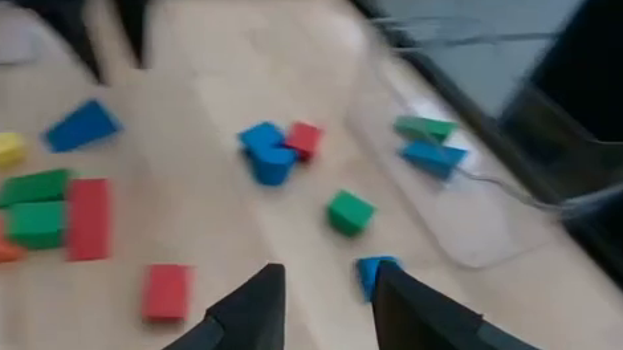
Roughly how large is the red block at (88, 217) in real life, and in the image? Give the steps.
Physical size ≈ 6.4 cm
Edge pixels: (88, 179), (88, 259)
Apparent size = 259 − 179 = 80 px
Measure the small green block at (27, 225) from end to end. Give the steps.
Physical size ≈ 3.9 cm
Edge pixels: (7, 225), (64, 225)
Apparent size = 64 − 7 = 57 px
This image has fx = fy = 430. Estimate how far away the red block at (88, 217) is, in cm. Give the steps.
Distance from the camera = focal length × physical size ÷ apparent size = 430 × 6.4 ÷ 80 = 34.4 cm
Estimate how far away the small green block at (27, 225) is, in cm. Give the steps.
Distance from the camera = focal length × physical size ÷ apparent size = 430 × 3.9 ÷ 57 = 29.4 cm
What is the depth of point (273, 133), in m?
0.423
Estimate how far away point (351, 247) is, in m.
0.381
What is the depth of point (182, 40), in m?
0.540
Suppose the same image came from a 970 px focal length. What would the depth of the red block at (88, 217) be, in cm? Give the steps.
Distance from the camera = focal length × physical size ÷ apparent size = 970 × 6.4 ÷ 80 = 77.6 cm
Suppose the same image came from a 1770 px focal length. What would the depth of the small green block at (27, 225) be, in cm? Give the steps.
Distance from the camera = focal length × physical size ÷ apparent size = 1770 × 3.9 ÷ 57 = 121.1 cm
